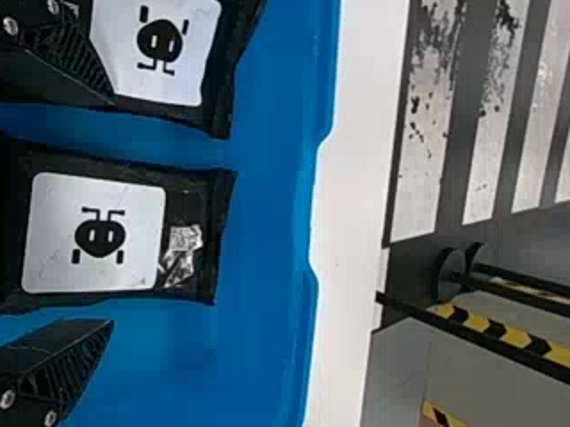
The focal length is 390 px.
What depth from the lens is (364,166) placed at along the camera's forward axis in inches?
14.48

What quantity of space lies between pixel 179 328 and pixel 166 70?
17.0 cm

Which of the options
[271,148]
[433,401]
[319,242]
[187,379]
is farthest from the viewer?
[433,401]

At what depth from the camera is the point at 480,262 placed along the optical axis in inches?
100.67

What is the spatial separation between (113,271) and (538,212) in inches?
145.73

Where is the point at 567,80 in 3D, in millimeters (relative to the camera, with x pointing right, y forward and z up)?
(2101, 3039, 996)

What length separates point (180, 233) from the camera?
0.727 ft

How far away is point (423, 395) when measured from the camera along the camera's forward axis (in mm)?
2410

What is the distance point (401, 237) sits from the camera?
6.278 feet

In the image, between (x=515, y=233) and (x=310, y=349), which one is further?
(x=515, y=233)

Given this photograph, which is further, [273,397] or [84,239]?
[273,397]

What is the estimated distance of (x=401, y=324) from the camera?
2070 mm

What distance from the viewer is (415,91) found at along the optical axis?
1.75 m

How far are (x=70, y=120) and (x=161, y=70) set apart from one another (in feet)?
0.18

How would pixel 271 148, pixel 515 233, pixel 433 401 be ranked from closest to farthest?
pixel 271 148
pixel 433 401
pixel 515 233

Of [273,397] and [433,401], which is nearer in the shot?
[273,397]

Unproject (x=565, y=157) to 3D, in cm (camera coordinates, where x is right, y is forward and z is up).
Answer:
(234.1, 340.8, 47.2)

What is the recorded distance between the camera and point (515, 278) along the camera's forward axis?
2.29 metres

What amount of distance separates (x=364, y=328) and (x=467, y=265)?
2.31m

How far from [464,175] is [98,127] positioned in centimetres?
229.7

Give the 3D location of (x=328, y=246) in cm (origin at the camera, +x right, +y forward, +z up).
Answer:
(3.9, 35.6, -3.0)

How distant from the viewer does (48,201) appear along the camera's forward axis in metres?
0.17

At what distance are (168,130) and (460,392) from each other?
2512 mm
